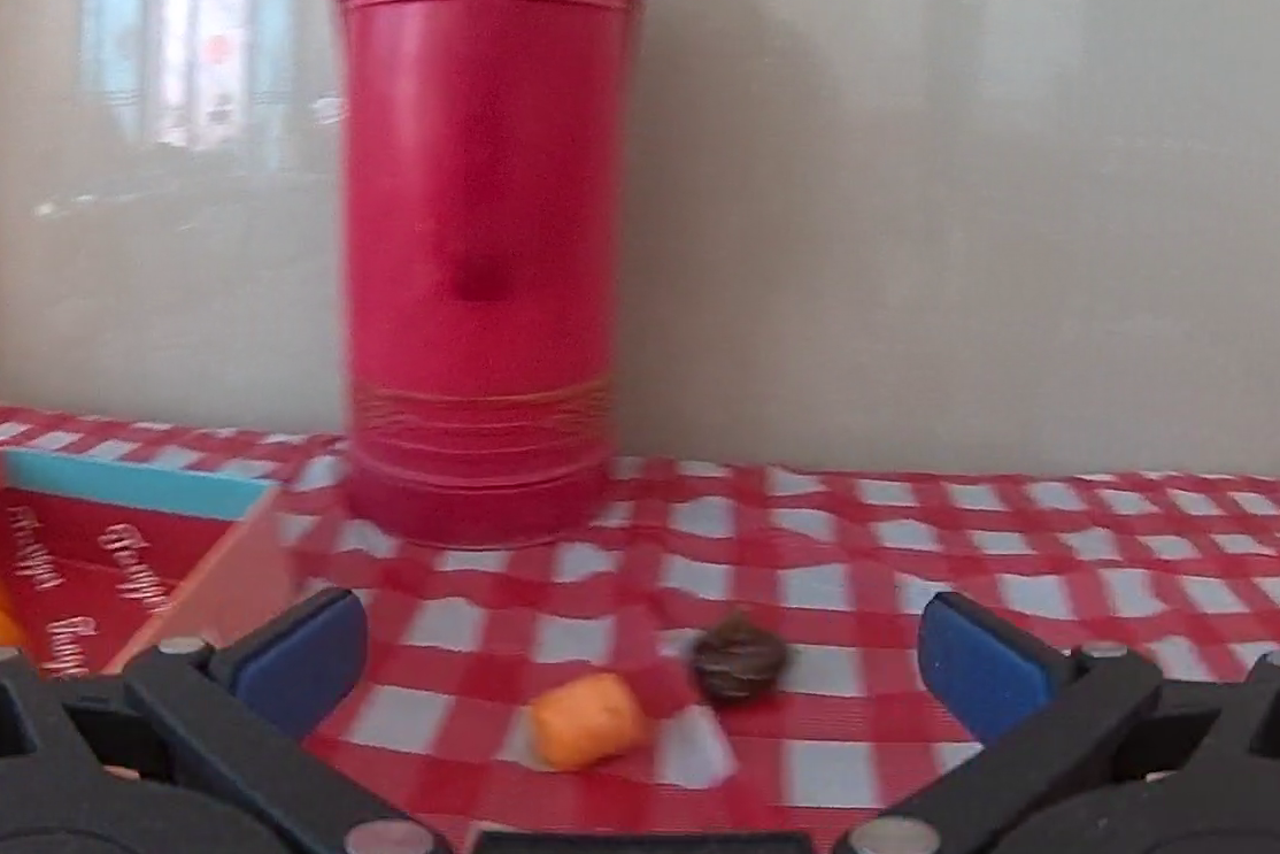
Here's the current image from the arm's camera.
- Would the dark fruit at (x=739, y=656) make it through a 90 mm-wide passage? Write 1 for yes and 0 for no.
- 1
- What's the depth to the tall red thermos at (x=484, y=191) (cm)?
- Approx. 35.1 cm.
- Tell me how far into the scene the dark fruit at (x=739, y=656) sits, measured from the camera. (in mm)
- Approx. 303 mm.
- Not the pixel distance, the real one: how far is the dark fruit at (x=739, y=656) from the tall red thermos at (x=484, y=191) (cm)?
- Approx. 21.4 cm.
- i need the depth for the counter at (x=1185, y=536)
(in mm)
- Approx. 433 mm.
